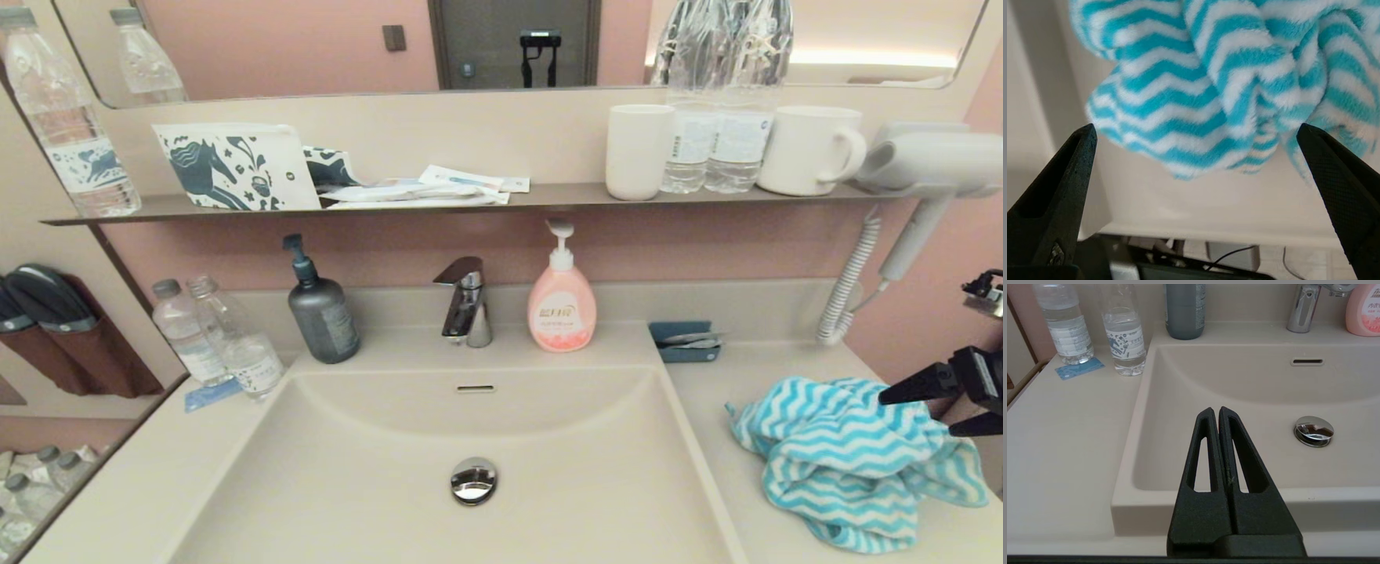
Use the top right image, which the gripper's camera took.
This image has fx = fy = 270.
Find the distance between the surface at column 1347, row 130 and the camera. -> Roughly 6.3 inches from the viewpoint.
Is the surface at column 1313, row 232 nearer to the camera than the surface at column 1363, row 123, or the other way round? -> The surface at column 1363, row 123 is closest.
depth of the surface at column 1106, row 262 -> About 17.8 inches from the camera.
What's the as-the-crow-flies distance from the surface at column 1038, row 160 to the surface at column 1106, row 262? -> Just about 8.3 inches.
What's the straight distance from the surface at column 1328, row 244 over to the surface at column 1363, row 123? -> About 6.4 inches.
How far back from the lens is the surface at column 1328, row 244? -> I'd estimate 10.6 inches.
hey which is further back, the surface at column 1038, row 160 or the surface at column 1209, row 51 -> That would be the surface at column 1038, row 160.
